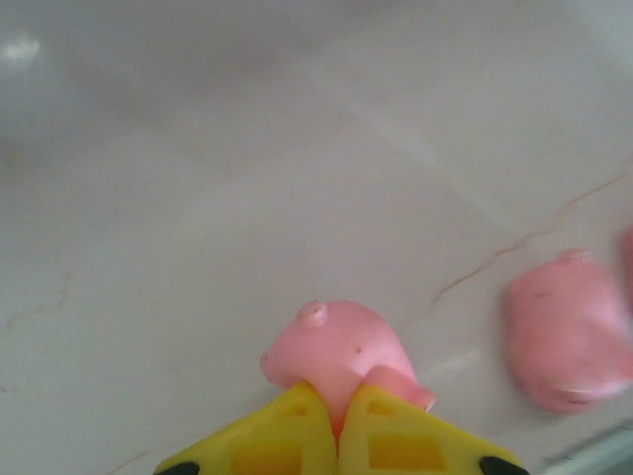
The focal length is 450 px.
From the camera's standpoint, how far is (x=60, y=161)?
0.13 m

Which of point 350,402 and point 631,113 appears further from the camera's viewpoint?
point 631,113

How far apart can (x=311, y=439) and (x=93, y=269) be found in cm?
8.8

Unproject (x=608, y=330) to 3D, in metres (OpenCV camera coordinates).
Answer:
(0.082, 0.026, 0.120)

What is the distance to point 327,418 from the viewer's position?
76mm

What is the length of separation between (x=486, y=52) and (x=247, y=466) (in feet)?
0.46

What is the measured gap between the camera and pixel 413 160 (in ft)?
0.46

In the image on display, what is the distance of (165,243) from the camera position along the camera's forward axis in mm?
130

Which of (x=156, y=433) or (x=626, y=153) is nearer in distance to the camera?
(x=156, y=433)

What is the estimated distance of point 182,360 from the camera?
13.0cm

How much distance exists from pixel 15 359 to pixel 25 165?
0.05 metres

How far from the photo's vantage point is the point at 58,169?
0.417ft

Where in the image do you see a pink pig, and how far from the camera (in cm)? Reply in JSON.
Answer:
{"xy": [334, 355], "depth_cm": 8.9}

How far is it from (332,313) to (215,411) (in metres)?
0.06

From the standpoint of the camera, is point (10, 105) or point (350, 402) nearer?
point (350, 402)

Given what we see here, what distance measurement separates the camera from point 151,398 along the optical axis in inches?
5.05

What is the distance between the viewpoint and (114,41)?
0.13 meters

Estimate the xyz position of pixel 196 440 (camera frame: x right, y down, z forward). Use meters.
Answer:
(-0.035, 0.059, 0.129)
